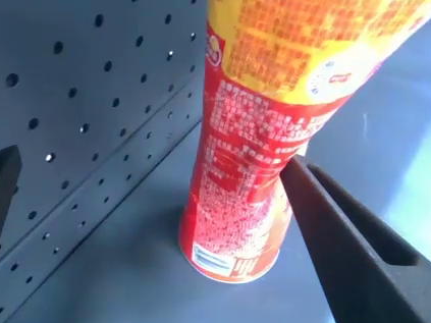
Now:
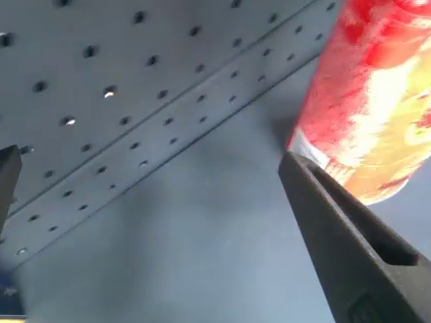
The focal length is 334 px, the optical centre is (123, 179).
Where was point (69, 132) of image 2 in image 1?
out of view
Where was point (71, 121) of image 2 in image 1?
out of view
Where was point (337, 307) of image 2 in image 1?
on the gripper
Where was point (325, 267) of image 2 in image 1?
on the gripper
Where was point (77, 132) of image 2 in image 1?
out of view
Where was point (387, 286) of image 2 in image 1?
on the gripper
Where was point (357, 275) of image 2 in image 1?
on the gripper
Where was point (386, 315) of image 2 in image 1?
on the gripper
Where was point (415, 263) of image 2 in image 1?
on the gripper
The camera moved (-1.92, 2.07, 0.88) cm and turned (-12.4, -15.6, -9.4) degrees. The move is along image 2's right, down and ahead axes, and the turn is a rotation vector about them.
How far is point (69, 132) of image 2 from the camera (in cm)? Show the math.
In image 1: out of view, so can't triangulate
Depth by eye ≈ 16.4 cm
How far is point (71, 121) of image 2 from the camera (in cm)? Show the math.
In image 1: out of view, so can't triangulate
Depth by eye ≈ 16.0 cm
